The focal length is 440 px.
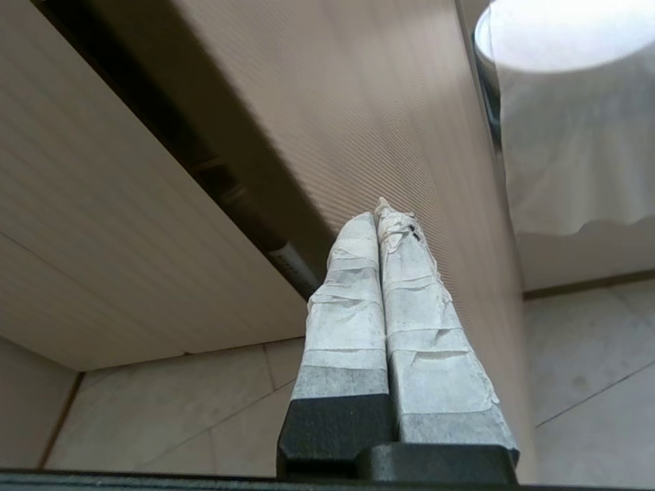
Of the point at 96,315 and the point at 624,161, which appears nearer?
the point at 624,161

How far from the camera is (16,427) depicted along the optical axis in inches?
47.70

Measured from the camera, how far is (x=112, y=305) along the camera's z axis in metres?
1.008

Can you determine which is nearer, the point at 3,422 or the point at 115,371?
the point at 3,422

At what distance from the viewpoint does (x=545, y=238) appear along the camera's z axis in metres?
0.737

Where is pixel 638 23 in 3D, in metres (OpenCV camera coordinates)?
(0.392, -0.280, 0.535)

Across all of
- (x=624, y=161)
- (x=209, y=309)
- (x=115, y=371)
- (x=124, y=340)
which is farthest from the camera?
(x=115, y=371)

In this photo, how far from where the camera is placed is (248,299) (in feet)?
3.113

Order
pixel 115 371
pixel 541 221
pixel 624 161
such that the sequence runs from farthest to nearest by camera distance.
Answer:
pixel 115 371 → pixel 541 221 → pixel 624 161

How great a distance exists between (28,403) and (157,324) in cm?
54.2

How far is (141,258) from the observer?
2.809 ft

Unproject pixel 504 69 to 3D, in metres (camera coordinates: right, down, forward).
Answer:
(0.238, -0.236, 0.580)

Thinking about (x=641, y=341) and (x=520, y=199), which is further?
(x=641, y=341)

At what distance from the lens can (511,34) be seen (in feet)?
1.988

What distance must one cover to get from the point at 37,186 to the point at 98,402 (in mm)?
835

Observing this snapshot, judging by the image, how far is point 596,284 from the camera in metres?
0.862

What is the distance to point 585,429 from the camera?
0.723m

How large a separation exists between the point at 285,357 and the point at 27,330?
667mm

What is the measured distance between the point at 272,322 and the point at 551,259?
1.979 feet

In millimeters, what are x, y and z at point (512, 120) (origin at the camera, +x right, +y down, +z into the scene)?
(253, -171, 590)

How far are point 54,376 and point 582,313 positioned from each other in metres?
1.434

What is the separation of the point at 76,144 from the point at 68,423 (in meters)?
1.019

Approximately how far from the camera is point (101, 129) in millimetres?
619
